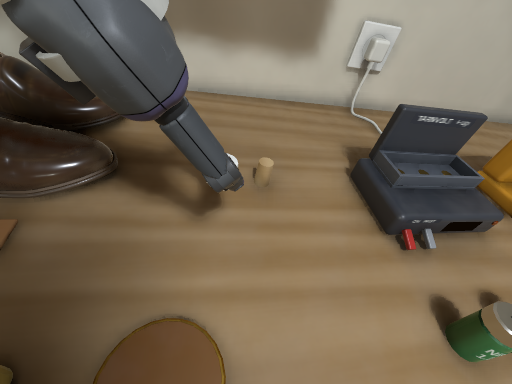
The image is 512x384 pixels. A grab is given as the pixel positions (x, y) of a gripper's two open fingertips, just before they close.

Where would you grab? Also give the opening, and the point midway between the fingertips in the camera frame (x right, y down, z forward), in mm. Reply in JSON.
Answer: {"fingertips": [[247, 174], [277, 182]], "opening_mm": 43, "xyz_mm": [9, -19, 344]}

